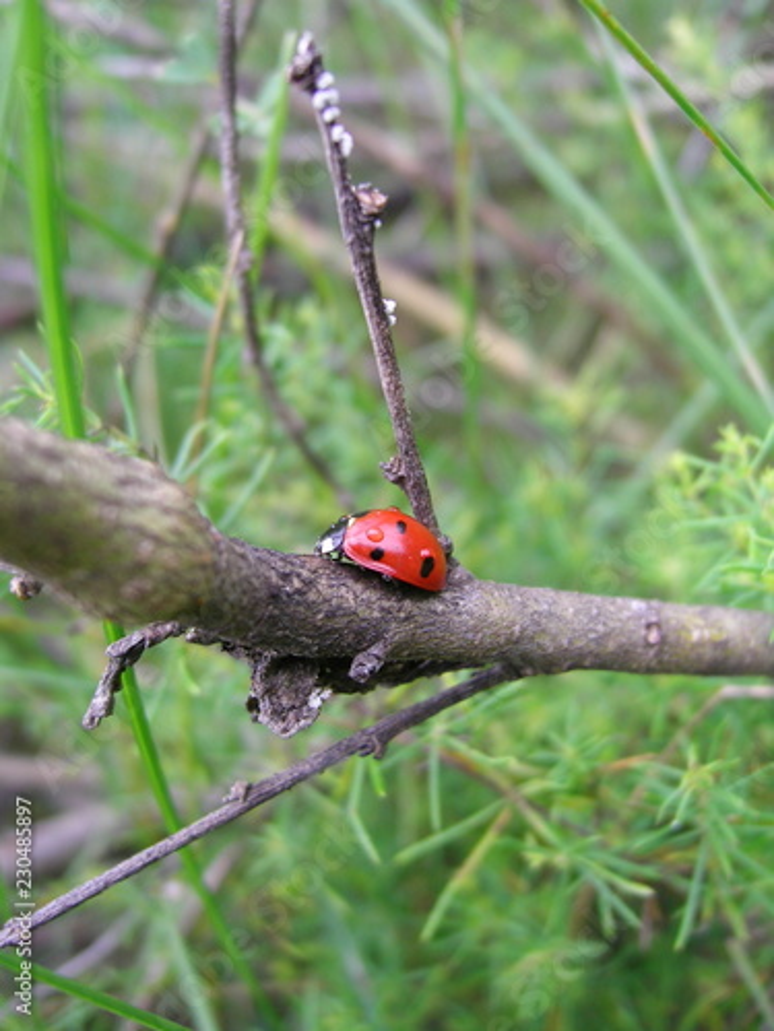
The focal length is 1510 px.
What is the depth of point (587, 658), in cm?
9.6
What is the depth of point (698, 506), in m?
0.117
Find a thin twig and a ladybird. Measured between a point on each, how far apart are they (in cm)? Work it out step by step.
Thin twig: pixel (364, 269), depth ≈ 8.3 cm
Ladybird: pixel (387, 547), depth ≈ 8.6 cm
Difference in the image plane ≈ 1.5 cm
Depth difference = 8.6 − 8.3 = 0.3 cm
Straight-line distance = √(difference in the image plane² + depth difference²) = √(1.5² + 0.3²) = 1.5 cm
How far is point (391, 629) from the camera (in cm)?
8.6
